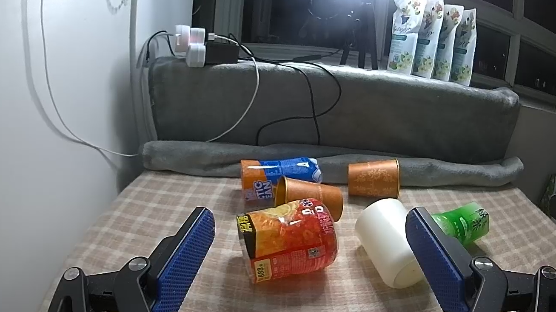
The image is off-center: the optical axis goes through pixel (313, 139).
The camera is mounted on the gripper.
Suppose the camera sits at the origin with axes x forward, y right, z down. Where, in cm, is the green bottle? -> [29.3, 20.9, 11.3]
